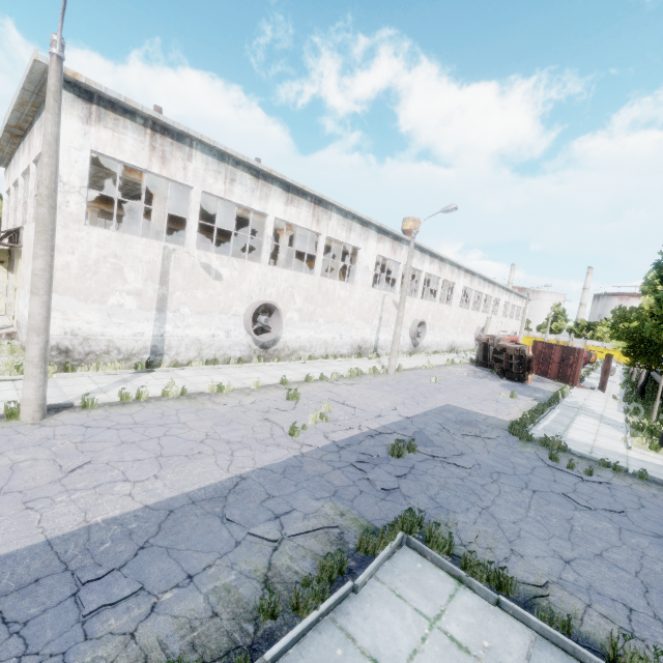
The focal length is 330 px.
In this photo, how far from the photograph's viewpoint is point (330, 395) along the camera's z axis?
1428 centimetres

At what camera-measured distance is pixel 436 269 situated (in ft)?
108

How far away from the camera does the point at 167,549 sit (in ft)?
16.2

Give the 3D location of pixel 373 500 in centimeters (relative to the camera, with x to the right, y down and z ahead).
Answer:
(88, 355, 695)

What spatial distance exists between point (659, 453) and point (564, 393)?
955cm

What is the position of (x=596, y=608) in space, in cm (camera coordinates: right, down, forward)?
(400, 418, 500)

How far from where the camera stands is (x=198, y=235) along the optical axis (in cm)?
2991

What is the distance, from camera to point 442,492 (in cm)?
768

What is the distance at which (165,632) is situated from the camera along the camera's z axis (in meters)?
3.78

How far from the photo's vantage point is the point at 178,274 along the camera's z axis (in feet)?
47.8

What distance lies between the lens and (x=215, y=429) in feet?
30.4

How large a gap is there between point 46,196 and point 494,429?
1560cm

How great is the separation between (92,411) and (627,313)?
19967 millimetres

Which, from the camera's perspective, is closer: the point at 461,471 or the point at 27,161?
the point at 461,471

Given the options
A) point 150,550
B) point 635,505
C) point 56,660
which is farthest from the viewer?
point 635,505

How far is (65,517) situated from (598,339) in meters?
95.6

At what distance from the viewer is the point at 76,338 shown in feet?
40.2

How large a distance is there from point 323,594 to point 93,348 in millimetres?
12570

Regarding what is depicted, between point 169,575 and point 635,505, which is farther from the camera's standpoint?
point 635,505

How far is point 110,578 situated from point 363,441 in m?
6.76

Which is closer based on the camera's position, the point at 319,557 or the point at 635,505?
the point at 319,557

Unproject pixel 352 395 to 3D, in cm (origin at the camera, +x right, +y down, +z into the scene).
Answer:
(92, 277, 1444)

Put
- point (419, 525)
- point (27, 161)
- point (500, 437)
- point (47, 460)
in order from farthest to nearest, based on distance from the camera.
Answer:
1. point (27, 161)
2. point (500, 437)
3. point (47, 460)
4. point (419, 525)
